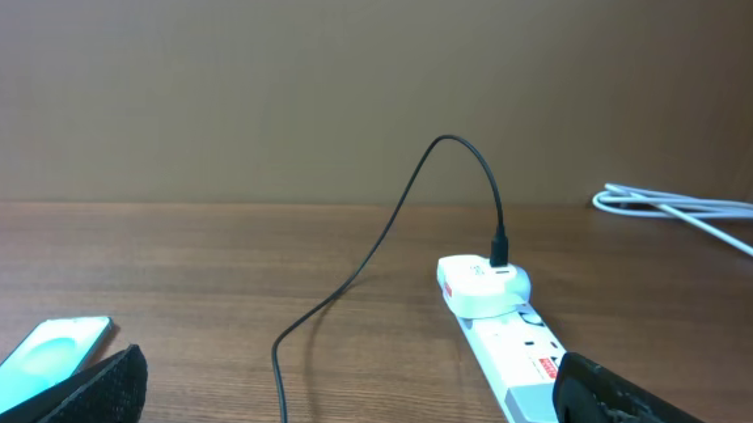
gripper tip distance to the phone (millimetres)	378
